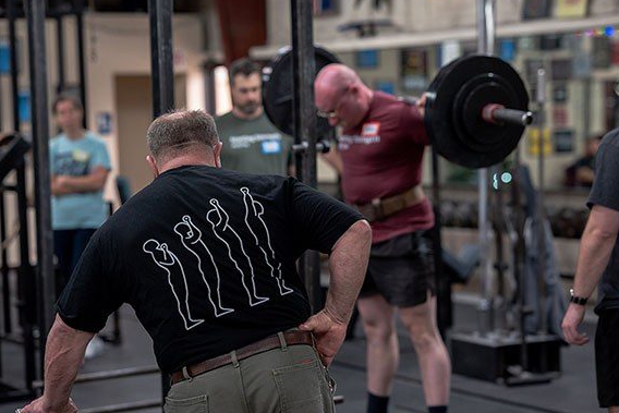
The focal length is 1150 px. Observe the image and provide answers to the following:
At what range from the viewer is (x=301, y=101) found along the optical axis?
154 inches

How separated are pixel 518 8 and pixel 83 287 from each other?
19.9 ft

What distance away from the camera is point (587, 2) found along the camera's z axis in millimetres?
7519

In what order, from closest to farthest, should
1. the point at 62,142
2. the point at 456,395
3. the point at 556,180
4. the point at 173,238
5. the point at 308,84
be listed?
1. the point at 173,238
2. the point at 308,84
3. the point at 456,395
4. the point at 62,142
5. the point at 556,180

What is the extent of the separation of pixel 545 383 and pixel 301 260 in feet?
7.20

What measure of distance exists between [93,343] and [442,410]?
2.84 metres

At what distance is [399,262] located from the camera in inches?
178

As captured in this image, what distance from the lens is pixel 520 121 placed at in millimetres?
3937

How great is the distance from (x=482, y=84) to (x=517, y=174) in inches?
77.5

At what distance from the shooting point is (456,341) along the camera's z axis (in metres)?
5.93

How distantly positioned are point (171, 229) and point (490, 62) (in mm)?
1986

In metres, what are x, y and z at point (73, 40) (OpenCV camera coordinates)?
(-2.36, -1.66, 11.45)

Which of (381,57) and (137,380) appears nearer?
(137,380)

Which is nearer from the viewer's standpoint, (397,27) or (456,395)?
(456,395)

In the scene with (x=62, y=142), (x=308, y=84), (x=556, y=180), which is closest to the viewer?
(x=308, y=84)

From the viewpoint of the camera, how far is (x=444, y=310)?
6.56 metres

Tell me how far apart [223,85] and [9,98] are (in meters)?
2.23

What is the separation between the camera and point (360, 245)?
2.67m

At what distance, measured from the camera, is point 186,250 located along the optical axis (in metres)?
2.55

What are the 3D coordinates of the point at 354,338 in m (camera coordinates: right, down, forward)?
(0.28, 0.81, 7.03)

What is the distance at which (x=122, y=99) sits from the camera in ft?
40.3

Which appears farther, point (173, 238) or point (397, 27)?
point (397, 27)

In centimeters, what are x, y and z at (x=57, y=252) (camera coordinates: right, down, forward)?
(-143, 26, 651)
